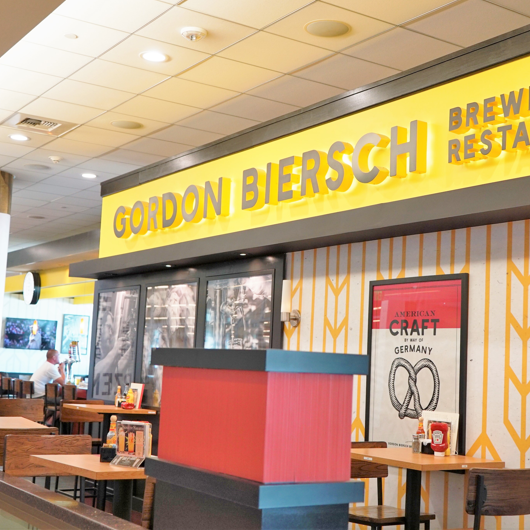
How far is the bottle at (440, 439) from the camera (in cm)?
490.8
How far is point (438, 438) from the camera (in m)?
4.878
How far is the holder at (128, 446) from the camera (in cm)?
387.6
